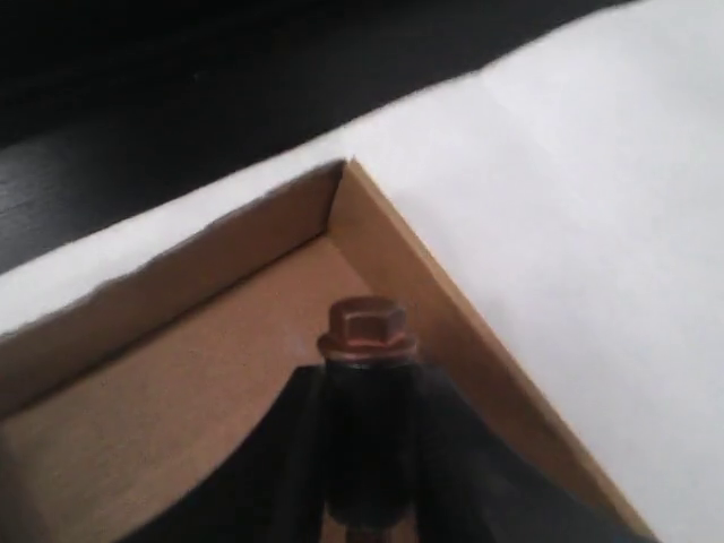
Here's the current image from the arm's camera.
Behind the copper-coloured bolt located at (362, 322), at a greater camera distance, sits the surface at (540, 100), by 18 centimetres.
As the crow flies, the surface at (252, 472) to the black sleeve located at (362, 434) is 3 centimetres.
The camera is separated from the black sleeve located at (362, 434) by 10 centimetres.
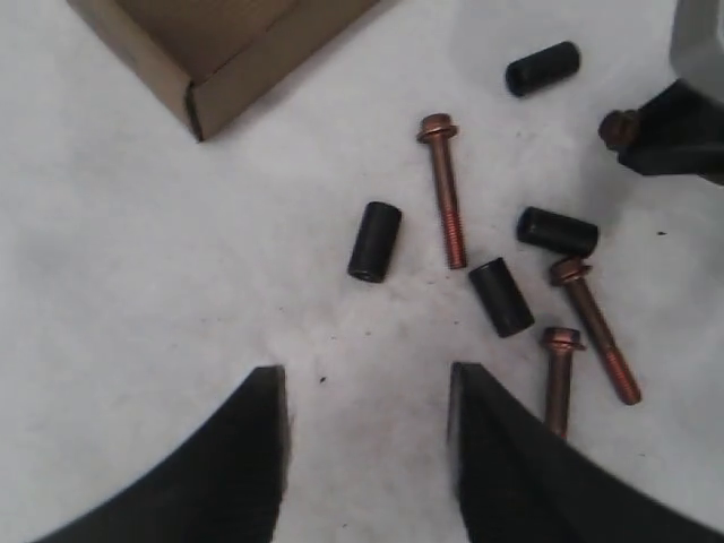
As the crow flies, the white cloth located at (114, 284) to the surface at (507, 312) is 17 centimetres.
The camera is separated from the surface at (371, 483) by 24 centimetres.
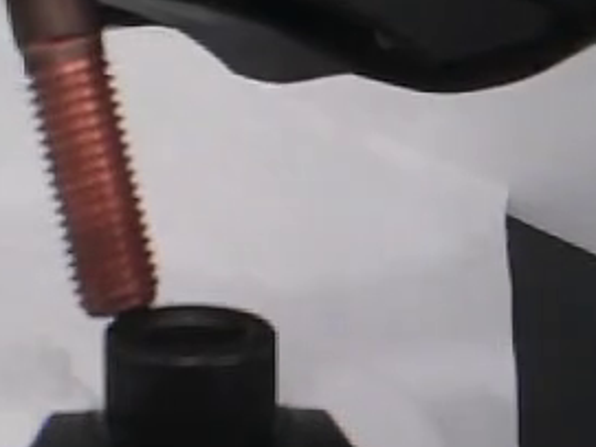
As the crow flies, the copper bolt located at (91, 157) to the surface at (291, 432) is 4 centimetres.
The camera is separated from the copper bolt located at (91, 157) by 12 centimetres.
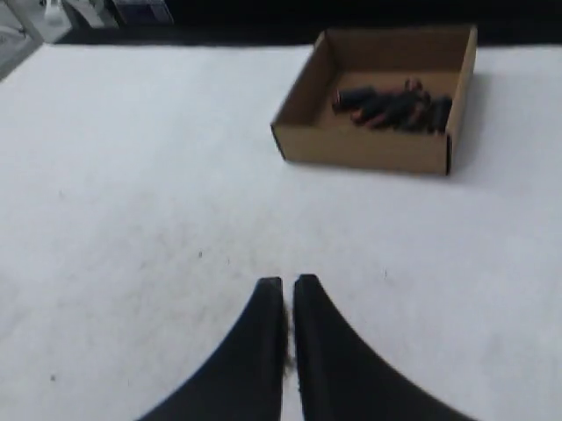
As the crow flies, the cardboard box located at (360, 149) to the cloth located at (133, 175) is 25 centimetres.
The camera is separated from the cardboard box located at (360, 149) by 36 centimetres.
